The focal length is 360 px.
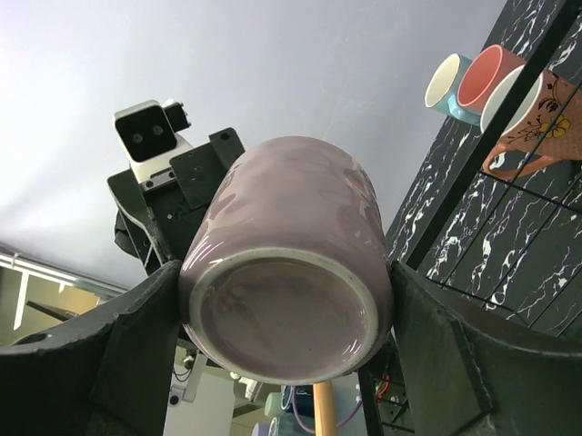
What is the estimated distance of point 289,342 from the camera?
140mm

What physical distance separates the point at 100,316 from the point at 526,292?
43.8 centimetres

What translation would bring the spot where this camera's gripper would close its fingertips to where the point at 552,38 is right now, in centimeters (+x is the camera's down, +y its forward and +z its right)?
(-15.7, 11.5, 19.5)

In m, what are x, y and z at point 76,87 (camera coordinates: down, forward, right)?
(-0.280, 0.733, -0.453)

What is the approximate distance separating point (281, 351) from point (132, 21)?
0.772 metres

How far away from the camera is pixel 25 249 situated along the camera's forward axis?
2.862ft

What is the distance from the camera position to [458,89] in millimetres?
483

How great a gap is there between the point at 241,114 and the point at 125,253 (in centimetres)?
45.2

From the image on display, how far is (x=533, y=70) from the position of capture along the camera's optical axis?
272 mm

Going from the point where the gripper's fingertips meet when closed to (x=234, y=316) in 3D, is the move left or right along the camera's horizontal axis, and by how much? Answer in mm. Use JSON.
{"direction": "left", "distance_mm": 21}

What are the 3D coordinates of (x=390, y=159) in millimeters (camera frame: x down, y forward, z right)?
(-139, 791, 213)

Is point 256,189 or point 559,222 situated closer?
point 256,189

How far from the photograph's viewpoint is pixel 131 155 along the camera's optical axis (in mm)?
296

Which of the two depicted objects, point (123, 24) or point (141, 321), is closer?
point (141, 321)

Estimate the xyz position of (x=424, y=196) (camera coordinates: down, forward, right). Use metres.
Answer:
(-0.050, 0.700, 0.255)

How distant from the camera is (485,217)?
1.655 feet

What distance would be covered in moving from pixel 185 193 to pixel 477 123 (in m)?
0.439

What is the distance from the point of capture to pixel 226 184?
5.99 inches

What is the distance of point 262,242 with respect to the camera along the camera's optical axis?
0.366 feet

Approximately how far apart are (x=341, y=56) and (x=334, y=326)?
0.695m

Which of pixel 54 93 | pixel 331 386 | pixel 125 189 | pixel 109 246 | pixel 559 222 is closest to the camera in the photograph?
pixel 125 189

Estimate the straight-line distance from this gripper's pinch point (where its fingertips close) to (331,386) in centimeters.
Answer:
24.8

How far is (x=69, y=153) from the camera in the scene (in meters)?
0.785

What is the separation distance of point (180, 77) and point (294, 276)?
0.716m

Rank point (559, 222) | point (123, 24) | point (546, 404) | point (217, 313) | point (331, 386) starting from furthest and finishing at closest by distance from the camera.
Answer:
point (123, 24)
point (559, 222)
point (331, 386)
point (217, 313)
point (546, 404)

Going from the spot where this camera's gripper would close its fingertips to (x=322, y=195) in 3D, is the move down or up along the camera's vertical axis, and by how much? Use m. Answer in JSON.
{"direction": "up", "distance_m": 0.029}

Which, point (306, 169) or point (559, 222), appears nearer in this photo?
point (306, 169)
